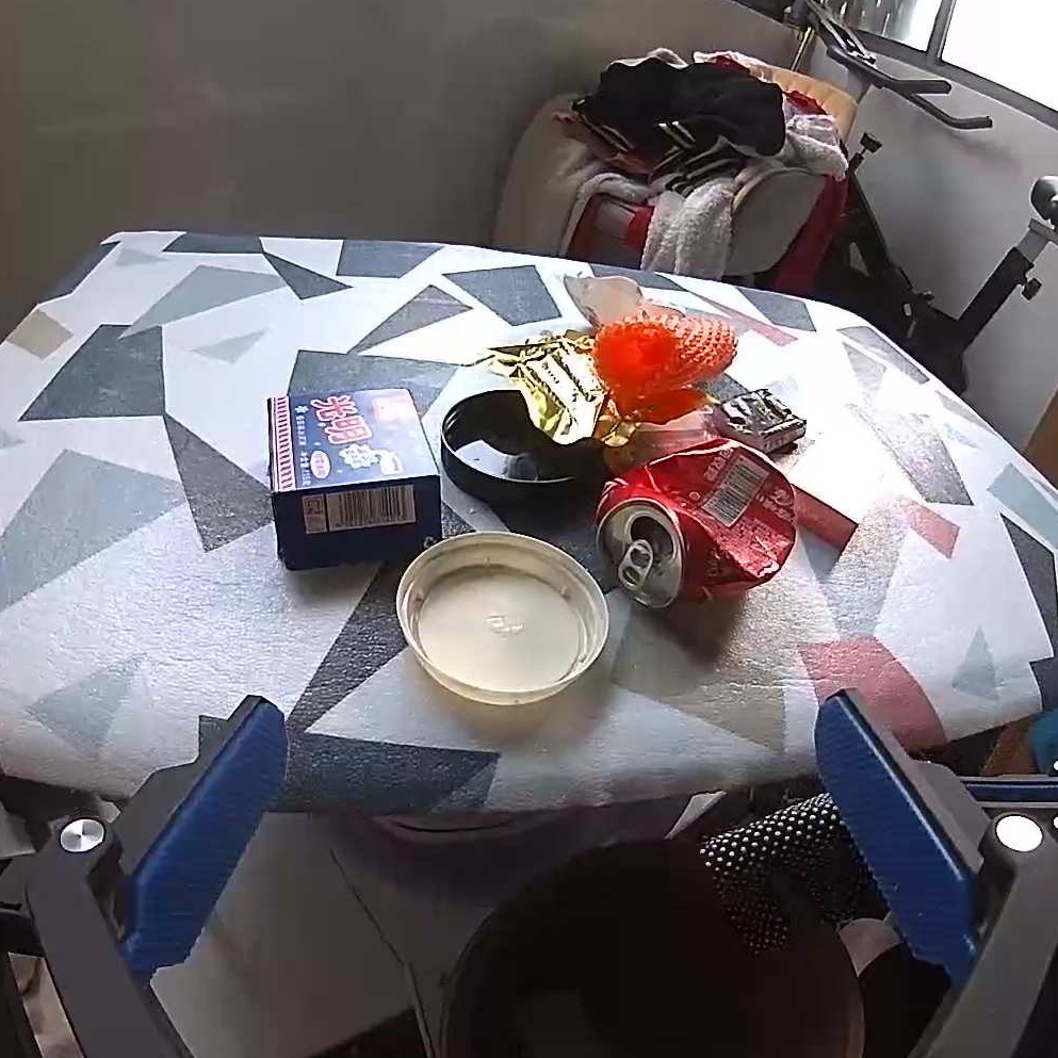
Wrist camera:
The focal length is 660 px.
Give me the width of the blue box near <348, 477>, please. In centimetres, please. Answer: 7.6 cm or so.
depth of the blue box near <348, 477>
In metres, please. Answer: I'd estimate 0.287 m.
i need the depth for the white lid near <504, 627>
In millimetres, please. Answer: Depth: 290 mm.
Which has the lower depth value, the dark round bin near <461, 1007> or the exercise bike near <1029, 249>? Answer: I'd say the dark round bin.
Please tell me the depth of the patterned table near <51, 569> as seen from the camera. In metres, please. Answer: The camera is 0.254 m from the patterned table near <51, 569>.
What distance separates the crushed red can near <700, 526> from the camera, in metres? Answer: It's 0.284 m away.
